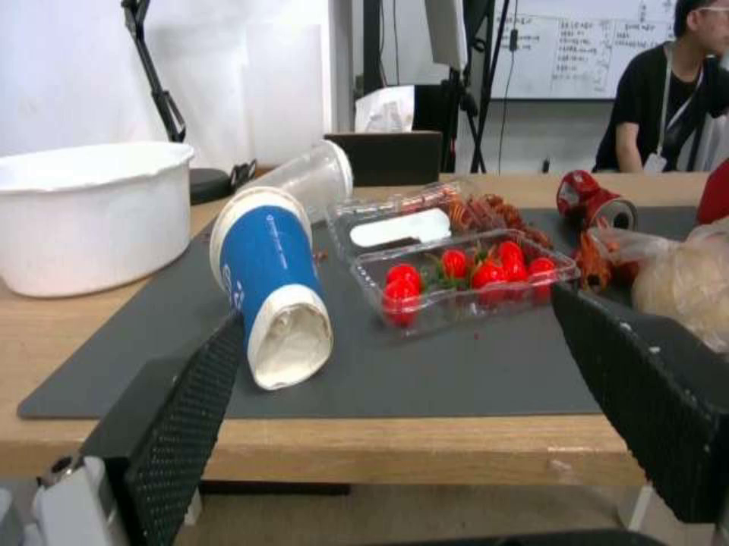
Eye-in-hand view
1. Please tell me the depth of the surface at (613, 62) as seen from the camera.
240.3 cm from the camera.
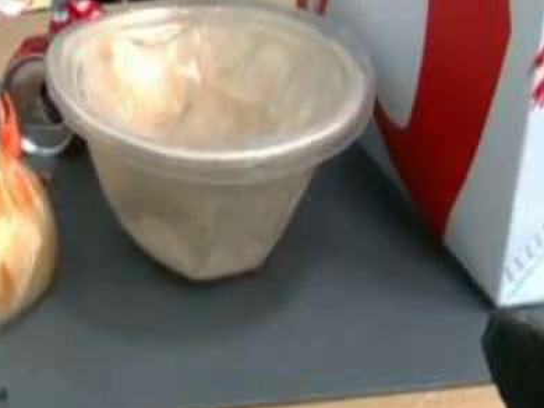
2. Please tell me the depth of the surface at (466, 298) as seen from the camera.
34.1 cm from the camera.
